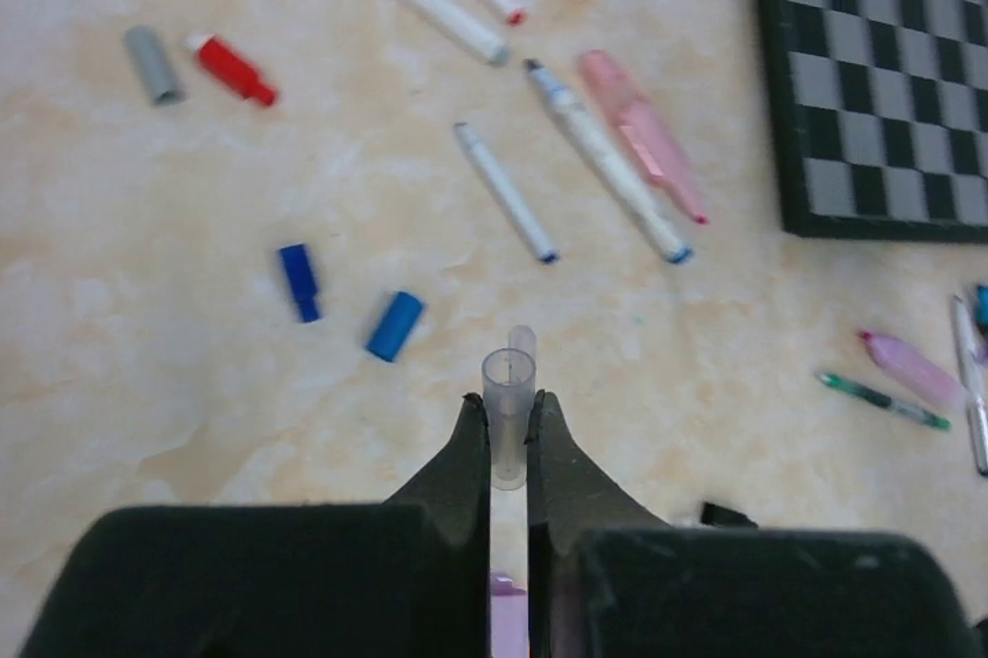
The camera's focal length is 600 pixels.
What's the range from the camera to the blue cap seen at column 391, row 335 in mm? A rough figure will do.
approximately 266 mm
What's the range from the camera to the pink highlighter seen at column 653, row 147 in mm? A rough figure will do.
approximately 334 mm
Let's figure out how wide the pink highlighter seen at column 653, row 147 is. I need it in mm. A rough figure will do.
approximately 27 mm
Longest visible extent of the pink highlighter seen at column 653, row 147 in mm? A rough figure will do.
approximately 116 mm
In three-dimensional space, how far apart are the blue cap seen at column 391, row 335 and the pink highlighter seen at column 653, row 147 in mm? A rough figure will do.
approximately 183 mm
